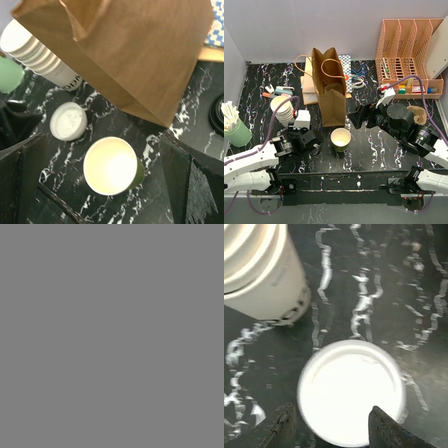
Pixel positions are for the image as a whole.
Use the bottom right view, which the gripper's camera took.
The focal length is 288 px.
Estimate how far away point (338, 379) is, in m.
0.264
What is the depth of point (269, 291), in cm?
21.0
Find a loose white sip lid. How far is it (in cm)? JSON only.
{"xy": [351, 392], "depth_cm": 25.9}
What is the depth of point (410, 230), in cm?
28.5
